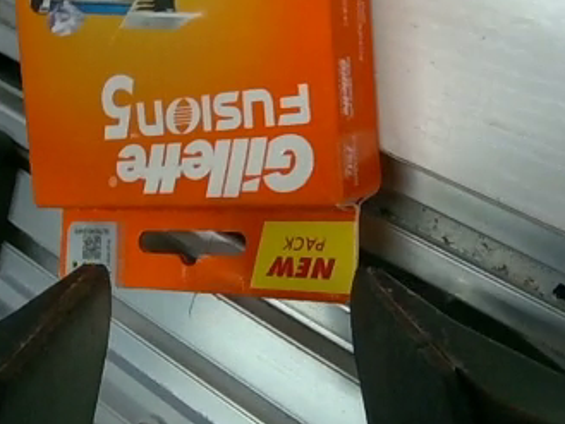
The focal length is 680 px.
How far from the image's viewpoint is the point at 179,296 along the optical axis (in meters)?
0.212

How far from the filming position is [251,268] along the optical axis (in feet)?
0.578

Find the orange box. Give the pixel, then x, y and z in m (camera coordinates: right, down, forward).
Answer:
(184, 2), at (-0.024, -0.052, 0.165)

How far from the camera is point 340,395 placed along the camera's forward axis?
0.191 metres

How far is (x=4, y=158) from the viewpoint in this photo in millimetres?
233

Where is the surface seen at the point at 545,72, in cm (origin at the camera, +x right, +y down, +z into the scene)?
(5.8, -3.1, 15.4)

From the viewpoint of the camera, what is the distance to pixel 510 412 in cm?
7.0

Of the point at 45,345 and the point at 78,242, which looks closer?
the point at 45,345

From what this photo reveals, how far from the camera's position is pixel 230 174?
16.5cm

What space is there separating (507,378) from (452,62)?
0.313 ft

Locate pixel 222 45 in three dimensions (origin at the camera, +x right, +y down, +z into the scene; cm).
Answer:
(-1.5, -4.0, 16.1)

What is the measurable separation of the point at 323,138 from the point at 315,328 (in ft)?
0.205

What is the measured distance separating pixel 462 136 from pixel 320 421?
8.9 centimetres

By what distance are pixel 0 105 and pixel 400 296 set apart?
17.6 cm

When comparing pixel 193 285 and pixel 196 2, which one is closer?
pixel 196 2

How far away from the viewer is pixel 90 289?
129 mm

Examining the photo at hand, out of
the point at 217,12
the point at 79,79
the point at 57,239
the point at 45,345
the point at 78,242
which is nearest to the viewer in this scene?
the point at 45,345

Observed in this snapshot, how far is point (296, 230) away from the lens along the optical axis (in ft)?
0.556
